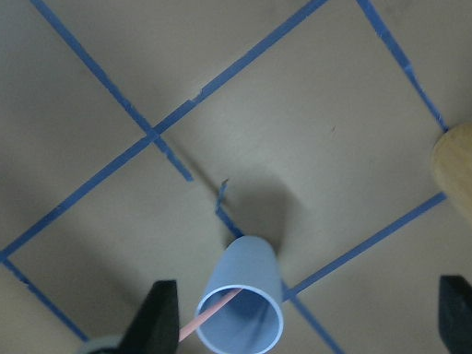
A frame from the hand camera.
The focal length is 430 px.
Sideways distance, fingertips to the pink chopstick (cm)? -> left: 7.0
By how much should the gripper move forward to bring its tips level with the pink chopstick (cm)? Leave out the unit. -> 21.2
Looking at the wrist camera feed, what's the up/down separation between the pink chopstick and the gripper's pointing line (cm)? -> down: 12.3
